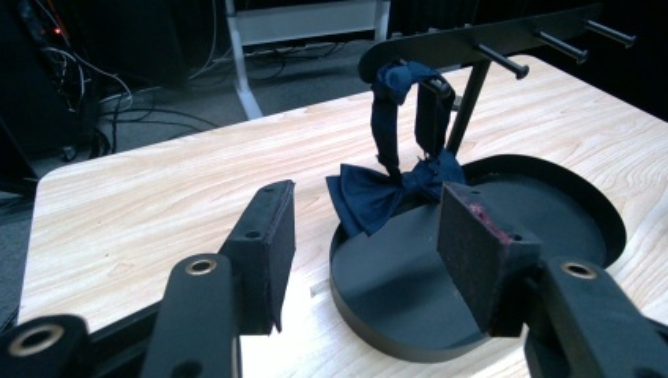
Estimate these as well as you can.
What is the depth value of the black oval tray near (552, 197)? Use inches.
Roughly 15.0 in.

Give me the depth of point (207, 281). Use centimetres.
Roughly 6.3 cm.

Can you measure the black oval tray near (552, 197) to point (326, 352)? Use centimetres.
Roughly 29.9 cm.

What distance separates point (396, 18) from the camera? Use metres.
Roughly 2.095 m.

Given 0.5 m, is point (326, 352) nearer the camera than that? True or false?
True.

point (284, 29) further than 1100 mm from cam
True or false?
True.

